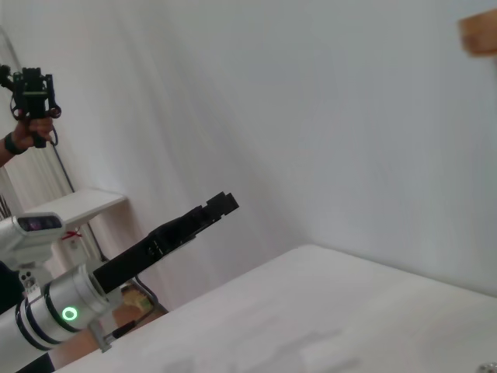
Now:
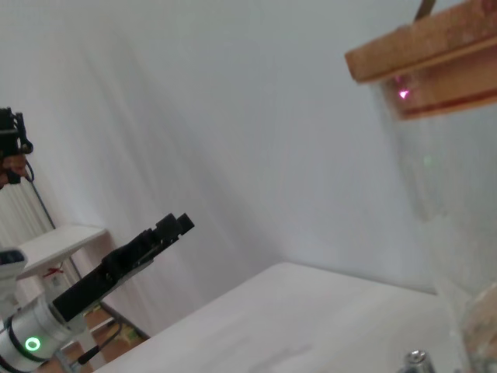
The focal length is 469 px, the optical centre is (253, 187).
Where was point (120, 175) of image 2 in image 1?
[144, 143]
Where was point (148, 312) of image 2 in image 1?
[163, 282]
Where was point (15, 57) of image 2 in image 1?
[43, 16]
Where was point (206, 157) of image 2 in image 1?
[235, 131]
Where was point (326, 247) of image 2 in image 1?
[357, 232]
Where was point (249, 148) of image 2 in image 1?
[283, 125]
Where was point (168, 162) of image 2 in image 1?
[194, 133]
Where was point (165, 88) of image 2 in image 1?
[197, 56]
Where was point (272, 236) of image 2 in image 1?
[299, 217]
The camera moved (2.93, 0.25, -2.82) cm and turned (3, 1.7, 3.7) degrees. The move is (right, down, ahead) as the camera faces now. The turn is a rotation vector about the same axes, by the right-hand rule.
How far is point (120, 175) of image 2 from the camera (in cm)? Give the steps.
In image 1: (144, 143)
Lens distortion: small
Corrected for the turn = (144, 143) rotated by (-3, -1.7, -3.7) degrees = (128, 175)
Disparity in x = 128 - 120 = 8 px, too small to triangulate
Depth by eye ≈ 146.4 cm
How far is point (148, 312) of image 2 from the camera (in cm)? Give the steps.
In image 1: (163, 282)
Lens distortion: small
Corrected for the turn = (163, 282) rotated by (-3, -1.7, -3.7) degrees = (155, 315)
Disparity in x = 155 - 148 = 7 px, too small to triangulate
Depth by eye ≈ 184.2 cm
